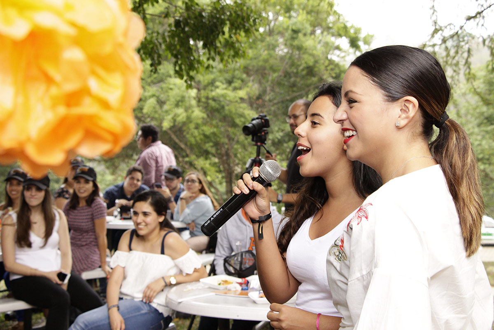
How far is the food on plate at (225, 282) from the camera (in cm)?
328.3
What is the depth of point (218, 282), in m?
3.303
